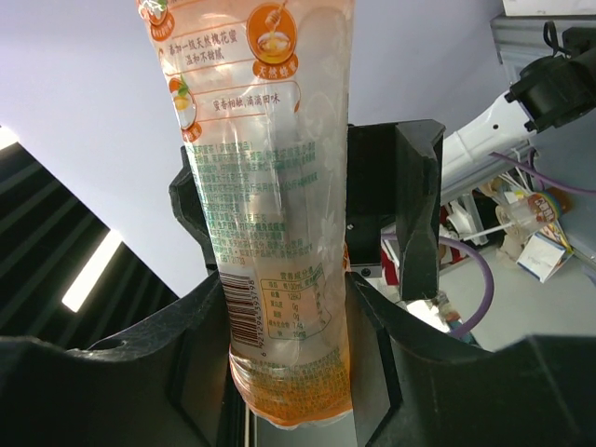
### How far away from the viewer does the spot at <464, 280> sit? Measure in cm. Leave out the unit.
263.8

### Estimate the distance between the camera and the spot at <174, 288>. Measure in cm. Leave out the unit.
97.0

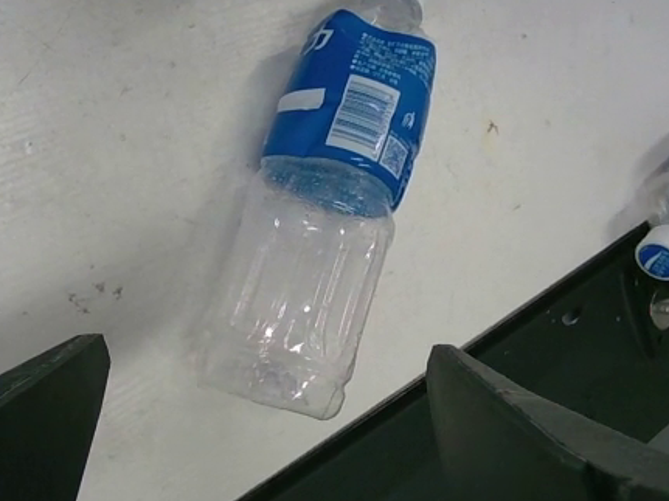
### How far away from the viewer does the spot at <432, 439> sit? Measure in cm. Leave out the unit.
34.3

### Estimate the distance between the camera and the spot at <460, 343>. Measure in cm. Leave out the unit.
35.3

